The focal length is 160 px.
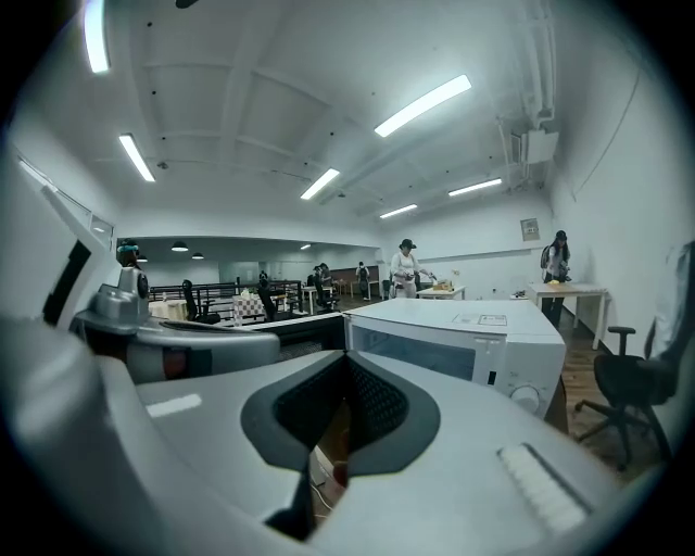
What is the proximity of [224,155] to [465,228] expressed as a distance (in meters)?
6.563

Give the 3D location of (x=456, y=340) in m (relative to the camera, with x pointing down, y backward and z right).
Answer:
(0.110, -0.233, 0.177)

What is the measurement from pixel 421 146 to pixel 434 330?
3555mm

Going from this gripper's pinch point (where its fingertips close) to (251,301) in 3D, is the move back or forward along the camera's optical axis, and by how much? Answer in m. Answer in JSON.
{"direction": "forward", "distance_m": 2.801}

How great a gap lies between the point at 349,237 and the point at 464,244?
377.2cm

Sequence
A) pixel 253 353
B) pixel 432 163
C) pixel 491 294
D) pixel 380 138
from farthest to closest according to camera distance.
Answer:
1. pixel 491 294
2. pixel 432 163
3. pixel 380 138
4. pixel 253 353

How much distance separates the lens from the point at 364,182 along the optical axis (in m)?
4.185

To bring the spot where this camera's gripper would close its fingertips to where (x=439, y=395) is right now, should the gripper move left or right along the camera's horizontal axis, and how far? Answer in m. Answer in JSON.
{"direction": "right", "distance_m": 0.045}

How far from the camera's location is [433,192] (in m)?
4.234

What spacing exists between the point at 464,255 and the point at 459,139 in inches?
127.87

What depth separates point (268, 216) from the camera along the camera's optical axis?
4.037 meters

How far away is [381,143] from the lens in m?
2.819

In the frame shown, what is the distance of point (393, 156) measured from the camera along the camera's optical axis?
2.945 metres

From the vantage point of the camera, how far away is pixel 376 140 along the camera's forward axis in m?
2.740

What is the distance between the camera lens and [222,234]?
3.386m

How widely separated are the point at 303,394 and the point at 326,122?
3.576 meters

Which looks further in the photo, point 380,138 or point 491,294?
point 491,294

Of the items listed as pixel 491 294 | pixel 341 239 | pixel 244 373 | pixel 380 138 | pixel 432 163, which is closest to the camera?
pixel 244 373

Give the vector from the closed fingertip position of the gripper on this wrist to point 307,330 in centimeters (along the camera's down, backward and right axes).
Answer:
(7.8, -25.7, -8.9)

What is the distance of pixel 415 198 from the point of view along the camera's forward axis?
4.660m

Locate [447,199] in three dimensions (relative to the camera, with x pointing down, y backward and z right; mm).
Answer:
(-2333, -4420, 3066)

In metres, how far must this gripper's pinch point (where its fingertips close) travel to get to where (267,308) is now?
2.934

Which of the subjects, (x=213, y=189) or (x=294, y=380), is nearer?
(x=294, y=380)

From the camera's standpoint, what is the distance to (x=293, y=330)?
0.343 meters

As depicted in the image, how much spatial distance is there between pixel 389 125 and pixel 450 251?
13.954 ft

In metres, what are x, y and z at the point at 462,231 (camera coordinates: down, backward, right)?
(-1.297, -4.392, 3.452)

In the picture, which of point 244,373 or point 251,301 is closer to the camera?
point 244,373
